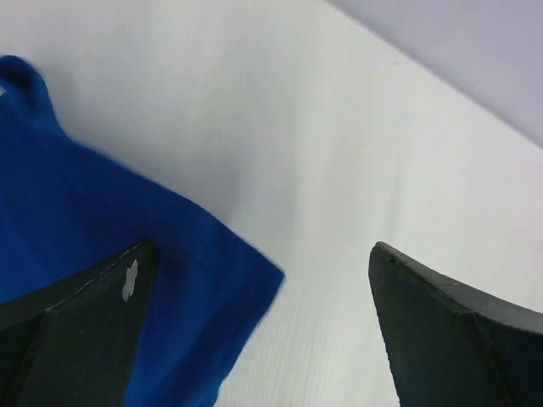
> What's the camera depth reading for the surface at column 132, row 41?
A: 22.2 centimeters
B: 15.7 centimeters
B
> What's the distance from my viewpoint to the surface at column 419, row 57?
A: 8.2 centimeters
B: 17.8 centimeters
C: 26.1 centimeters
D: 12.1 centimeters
C
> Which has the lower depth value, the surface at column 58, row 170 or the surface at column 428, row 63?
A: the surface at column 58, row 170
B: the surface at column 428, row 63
A
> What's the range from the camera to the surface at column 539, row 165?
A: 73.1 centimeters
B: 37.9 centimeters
B
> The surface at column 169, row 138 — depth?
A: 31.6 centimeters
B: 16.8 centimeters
B
